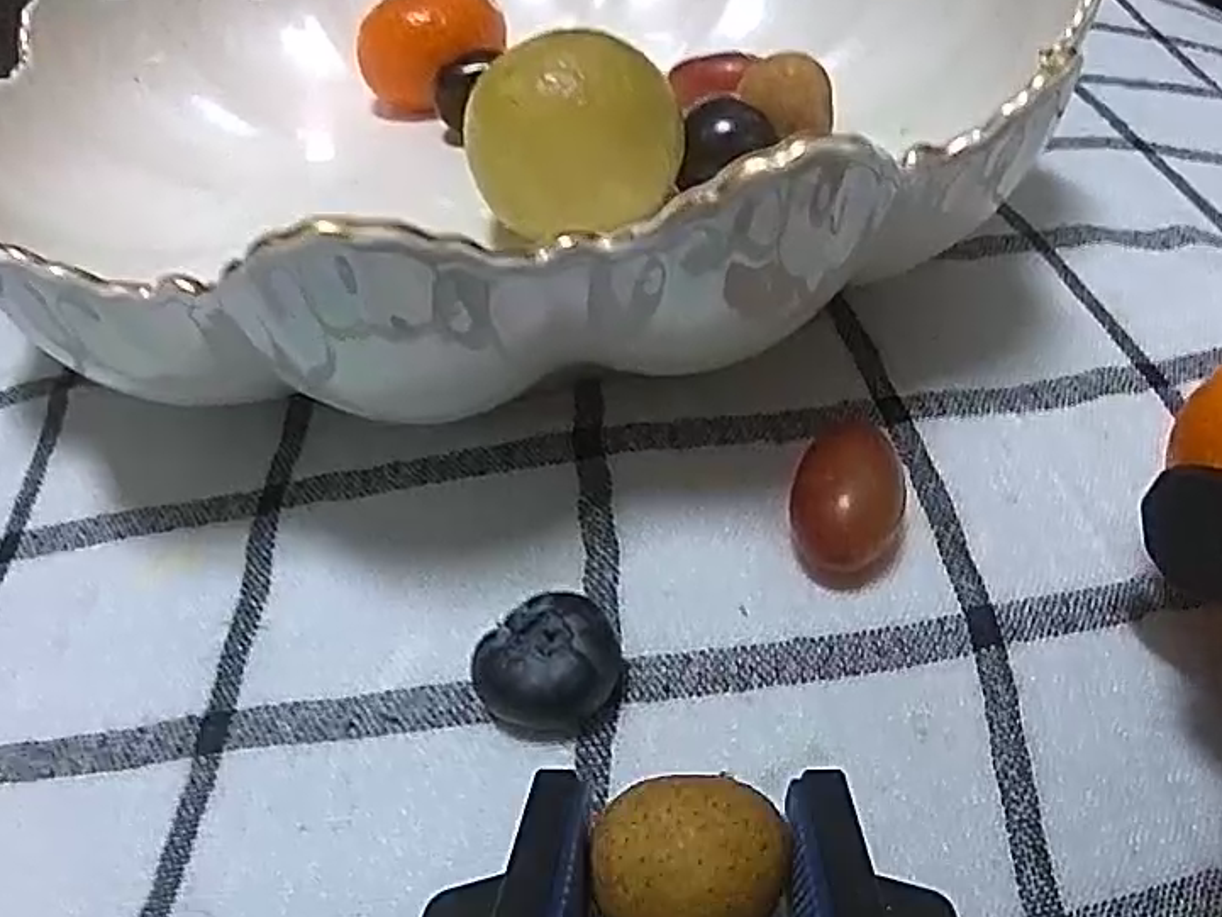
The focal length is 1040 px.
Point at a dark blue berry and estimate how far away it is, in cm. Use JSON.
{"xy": [551, 658], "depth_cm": 14.4}
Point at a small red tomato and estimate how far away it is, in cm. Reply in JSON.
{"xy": [844, 482], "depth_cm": 16.4}
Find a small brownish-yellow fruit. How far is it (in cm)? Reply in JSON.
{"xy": [683, 850], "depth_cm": 10.8}
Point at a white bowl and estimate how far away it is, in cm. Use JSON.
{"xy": [185, 192], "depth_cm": 25.4}
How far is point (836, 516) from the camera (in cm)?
16.2
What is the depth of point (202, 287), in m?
0.132
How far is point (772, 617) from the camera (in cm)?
16.4
